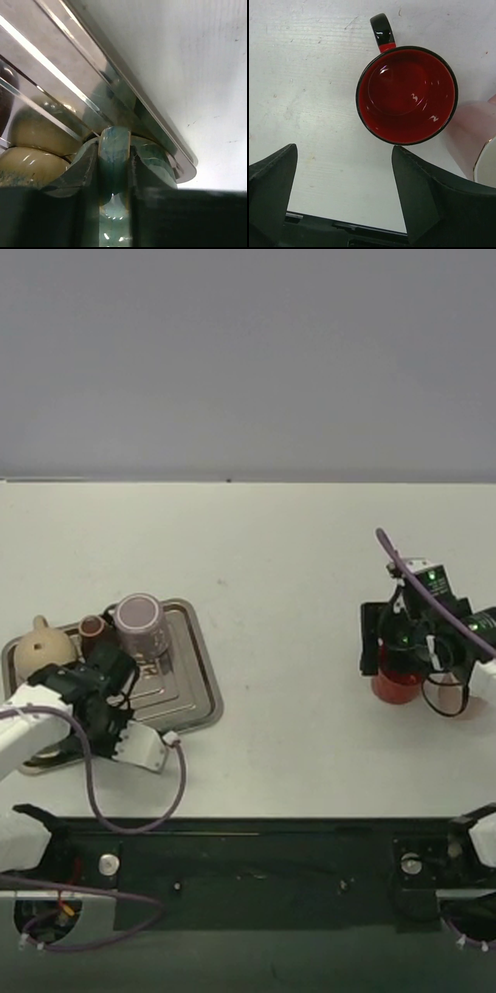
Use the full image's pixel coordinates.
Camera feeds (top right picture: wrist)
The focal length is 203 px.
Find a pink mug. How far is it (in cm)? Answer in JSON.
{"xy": [487, 149], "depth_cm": 15.6}
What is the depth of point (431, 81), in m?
0.23
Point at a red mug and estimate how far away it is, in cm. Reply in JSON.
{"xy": [407, 93], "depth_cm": 25.4}
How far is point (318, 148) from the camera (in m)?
0.30
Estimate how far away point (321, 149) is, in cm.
29.6
